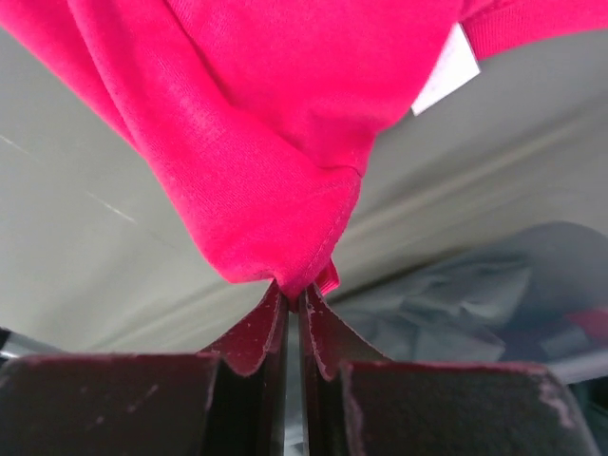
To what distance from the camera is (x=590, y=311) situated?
0.767ft

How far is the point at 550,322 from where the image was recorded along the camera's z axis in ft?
0.771

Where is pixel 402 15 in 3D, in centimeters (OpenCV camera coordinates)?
(3.1, -6.8, 11.7)

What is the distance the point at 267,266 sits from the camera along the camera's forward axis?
0.127m

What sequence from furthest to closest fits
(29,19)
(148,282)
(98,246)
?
(148,282)
(98,246)
(29,19)

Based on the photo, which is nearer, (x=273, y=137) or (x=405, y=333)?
(x=273, y=137)

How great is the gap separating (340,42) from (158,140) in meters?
0.071

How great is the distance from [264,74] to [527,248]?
0.557ft

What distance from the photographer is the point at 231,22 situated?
0.120 metres

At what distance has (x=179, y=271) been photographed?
0.229 m

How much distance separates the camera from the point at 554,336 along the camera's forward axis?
0.224m

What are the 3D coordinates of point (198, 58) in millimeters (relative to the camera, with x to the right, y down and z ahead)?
(-36, -59, 126)

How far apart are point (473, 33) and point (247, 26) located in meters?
0.077

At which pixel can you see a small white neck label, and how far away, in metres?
[446,71], 0.132 metres

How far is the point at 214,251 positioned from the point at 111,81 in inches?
2.64

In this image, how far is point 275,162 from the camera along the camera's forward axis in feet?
0.413

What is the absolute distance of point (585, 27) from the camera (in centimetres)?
12.5

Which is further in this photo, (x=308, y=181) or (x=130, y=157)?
(x=130, y=157)
